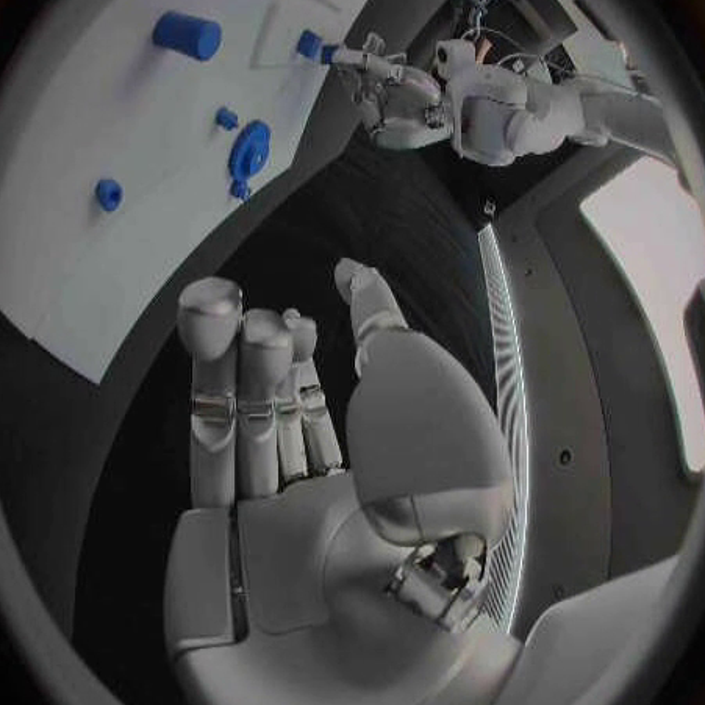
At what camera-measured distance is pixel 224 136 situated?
0.133 metres

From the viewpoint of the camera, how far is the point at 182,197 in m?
0.131

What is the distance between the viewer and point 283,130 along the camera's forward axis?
0.721 feet

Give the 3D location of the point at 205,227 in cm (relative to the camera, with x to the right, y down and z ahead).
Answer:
(-17.2, -11.8, 19.6)

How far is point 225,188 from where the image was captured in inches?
7.39

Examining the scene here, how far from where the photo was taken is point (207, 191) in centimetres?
16.1

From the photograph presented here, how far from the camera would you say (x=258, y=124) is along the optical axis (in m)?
0.155

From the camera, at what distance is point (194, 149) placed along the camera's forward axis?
0.110 metres

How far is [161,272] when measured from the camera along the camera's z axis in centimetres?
15.7

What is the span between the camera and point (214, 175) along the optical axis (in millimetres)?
157

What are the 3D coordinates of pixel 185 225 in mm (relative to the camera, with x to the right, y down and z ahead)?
(-168, -103, 158)
